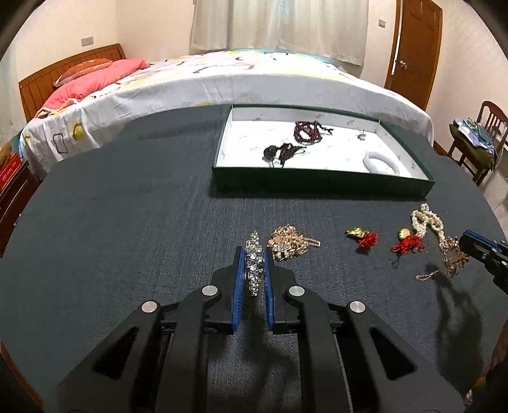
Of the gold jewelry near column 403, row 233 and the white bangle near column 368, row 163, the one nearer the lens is the gold jewelry.
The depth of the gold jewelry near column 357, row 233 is 180 millimetres.
